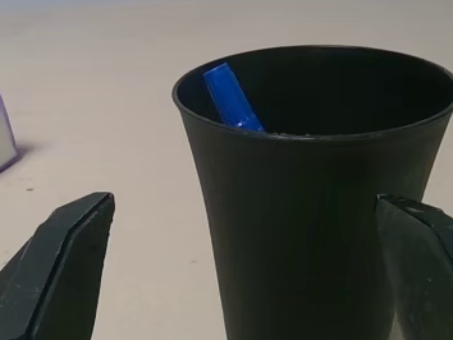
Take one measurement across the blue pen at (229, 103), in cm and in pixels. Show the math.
Real span ≈ 1.1 cm
Edge pixels: (216, 110), (245, 95)
Span in the image = √((245 - 216)² + (110 - 95)²) = 33 px
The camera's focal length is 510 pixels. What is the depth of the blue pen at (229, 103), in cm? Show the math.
Distance = focal length × real span / span in the image = 510 × 1.1 / 33 = 17.0 cm
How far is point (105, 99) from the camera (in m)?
0.510
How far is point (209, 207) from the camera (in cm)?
15.9
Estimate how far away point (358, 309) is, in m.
0.152
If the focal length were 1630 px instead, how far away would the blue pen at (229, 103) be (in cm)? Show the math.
Distance = focal length × real span / span in the image = 1630 × 1.1 / 33 = 54.3 cm
